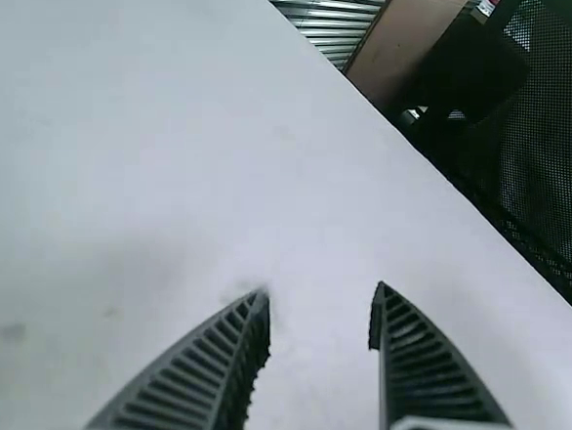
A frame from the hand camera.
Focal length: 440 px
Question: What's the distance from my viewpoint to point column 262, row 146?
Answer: ~0.332 metres

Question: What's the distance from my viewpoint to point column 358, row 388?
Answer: ~0.241 metres

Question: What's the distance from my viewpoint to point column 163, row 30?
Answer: ~0.362 metres

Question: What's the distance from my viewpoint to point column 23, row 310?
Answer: ~0.186 metres

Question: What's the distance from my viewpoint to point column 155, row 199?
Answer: ~0.254 metres

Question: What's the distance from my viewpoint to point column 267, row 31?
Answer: ~0.450 metres

